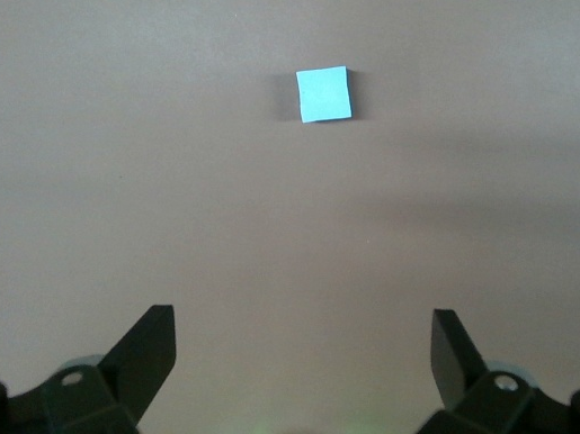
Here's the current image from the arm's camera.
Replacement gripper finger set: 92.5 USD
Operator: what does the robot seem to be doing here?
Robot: It looks like it's lining up an open gripper to pick something up, though the photo alone doesn't confirm it.
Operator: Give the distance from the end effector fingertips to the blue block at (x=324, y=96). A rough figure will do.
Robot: 38cm
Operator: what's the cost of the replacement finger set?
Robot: The replacement gripper finger set costs 92.5 USD.
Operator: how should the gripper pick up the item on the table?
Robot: center it, then pinch opposite sides gently
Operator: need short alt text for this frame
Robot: A light blue block on a plain grayish surface, with two dark gripper fingers at the bottom of the view.
